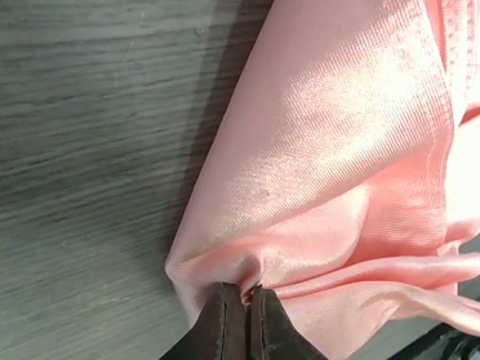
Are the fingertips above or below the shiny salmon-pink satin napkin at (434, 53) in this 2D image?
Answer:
below
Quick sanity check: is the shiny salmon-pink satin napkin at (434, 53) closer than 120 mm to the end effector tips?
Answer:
yep
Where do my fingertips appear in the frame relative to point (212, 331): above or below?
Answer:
above
